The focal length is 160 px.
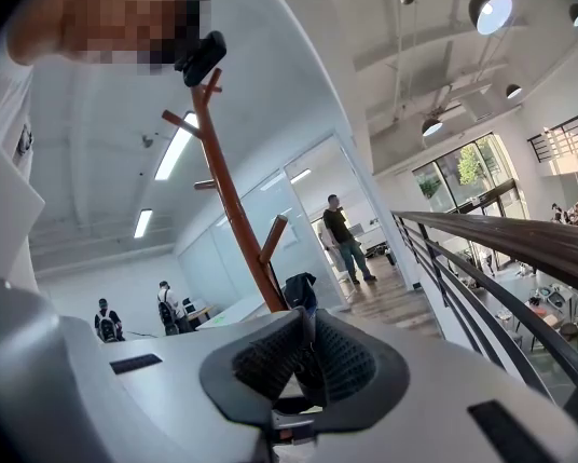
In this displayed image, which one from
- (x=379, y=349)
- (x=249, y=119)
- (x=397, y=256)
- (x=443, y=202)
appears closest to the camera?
(x=379, y=349)

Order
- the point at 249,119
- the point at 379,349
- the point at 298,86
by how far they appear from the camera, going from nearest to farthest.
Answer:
the point at 379,349, the point at 298,86, the point at 249,119

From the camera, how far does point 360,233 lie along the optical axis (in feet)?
12.450

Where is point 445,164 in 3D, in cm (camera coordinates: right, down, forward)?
(467.5, -205.0, 340.5)

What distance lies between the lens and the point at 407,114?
10.366 feet

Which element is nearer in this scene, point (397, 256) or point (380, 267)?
point (397, 256)

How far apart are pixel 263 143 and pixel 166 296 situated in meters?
3.846

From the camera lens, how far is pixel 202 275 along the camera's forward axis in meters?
3.919

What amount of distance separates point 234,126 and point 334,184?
2.590 meters

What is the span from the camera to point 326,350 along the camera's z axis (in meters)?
0.084

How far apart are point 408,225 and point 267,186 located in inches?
90.64

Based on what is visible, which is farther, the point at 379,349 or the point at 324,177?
the point at 324,177

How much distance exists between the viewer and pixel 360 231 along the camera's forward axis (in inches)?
149.45

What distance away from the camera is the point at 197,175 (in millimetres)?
3242

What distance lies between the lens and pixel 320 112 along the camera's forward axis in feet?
6.901

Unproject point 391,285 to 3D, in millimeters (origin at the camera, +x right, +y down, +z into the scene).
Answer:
(1623, 876, 2228)

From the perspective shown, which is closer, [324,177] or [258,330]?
[258,330]

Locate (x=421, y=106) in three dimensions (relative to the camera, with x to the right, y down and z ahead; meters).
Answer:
(3.328, -3.294, 2.775)

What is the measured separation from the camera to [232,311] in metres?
2.160

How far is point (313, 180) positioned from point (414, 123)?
133.68 inches

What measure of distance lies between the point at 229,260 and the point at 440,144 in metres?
6.336

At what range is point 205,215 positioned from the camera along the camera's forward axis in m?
3.581

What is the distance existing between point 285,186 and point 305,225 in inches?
27.10
